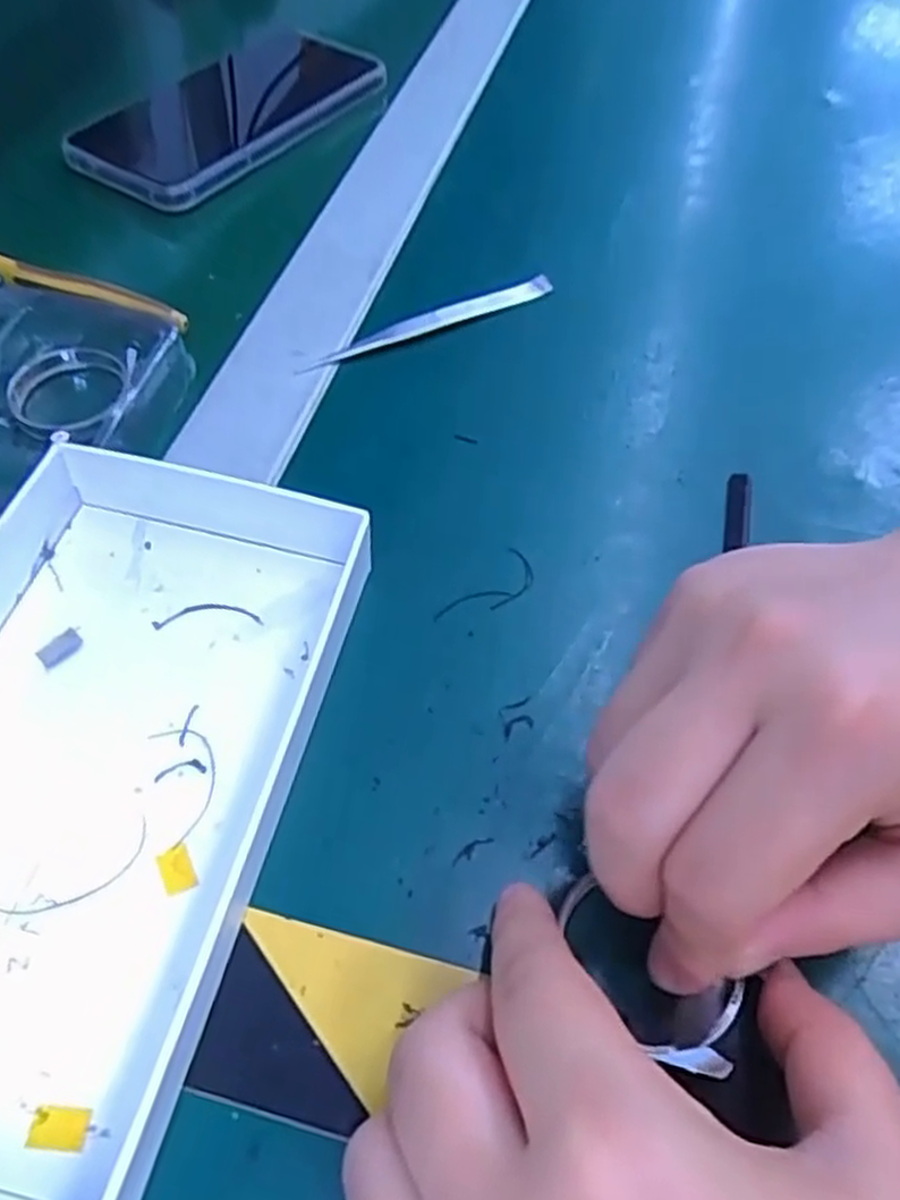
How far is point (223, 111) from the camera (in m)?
0.418
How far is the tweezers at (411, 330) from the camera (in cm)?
33.0
